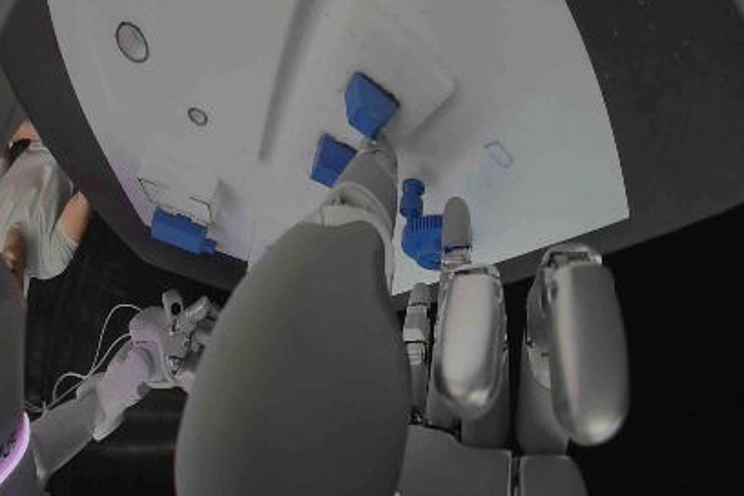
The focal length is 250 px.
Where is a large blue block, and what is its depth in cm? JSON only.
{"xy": [367, 106], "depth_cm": 8.5}
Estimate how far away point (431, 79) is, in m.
0.086
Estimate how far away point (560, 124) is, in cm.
9.2
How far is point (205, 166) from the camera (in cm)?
15.4
